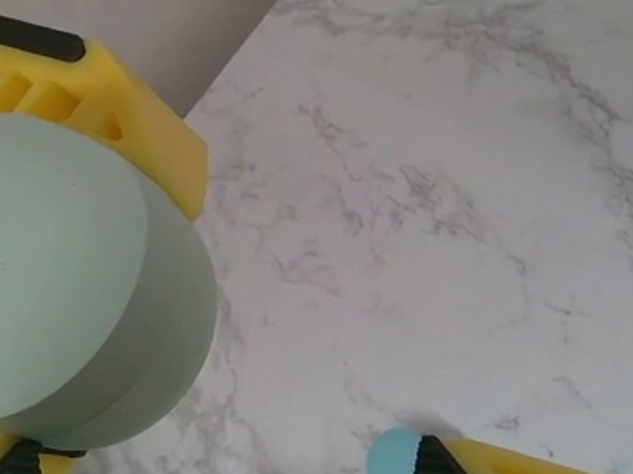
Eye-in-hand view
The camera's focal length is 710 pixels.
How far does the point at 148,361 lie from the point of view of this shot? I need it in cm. About 9.4 cm
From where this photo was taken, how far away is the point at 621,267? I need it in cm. About 41.8 cm
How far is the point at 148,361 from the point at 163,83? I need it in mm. About 717 mm
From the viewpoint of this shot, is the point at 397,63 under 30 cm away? No
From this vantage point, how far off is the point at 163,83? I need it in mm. About 769 mm
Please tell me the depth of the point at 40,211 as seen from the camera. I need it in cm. About 9.1 cm
